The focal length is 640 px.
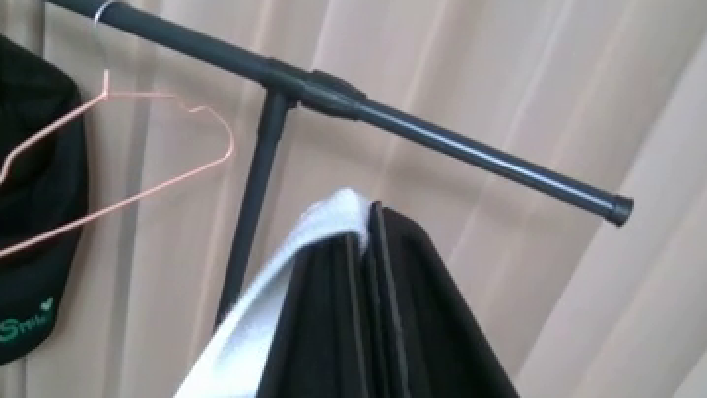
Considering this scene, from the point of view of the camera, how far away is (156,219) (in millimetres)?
922

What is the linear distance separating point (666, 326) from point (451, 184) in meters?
0.311

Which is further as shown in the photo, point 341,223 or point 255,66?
point 255,66

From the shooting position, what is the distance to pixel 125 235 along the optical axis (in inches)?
37.93

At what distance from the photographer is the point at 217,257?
97.5cm

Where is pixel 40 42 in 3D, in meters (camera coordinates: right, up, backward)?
(-0.429, 0.214, -0.865)

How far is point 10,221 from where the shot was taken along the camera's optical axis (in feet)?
2.688

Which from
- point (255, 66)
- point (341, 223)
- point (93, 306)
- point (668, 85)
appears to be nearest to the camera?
point (341, 223)

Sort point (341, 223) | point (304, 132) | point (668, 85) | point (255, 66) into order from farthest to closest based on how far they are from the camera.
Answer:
point (304, 132)
point (668, 85)
point (255, 66)
point (341, 223)

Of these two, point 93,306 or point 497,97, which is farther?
point 93,306

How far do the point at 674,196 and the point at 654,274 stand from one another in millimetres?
102

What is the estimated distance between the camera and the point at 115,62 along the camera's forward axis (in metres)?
0.888

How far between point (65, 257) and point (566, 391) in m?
0.732

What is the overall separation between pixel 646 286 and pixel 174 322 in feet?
2.301

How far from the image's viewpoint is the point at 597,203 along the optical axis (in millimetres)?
513

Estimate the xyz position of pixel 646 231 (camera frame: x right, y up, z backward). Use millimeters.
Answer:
(331, -38, -744)

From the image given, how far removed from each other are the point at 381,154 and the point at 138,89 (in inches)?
14.05

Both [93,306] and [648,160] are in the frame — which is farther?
[93,306]

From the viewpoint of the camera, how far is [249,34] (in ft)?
2.770

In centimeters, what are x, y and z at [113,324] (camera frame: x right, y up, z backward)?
(-41.7, -21.6, -106.5)

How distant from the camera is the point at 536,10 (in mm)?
695

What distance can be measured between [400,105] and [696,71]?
324mm

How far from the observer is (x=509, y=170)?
527mm
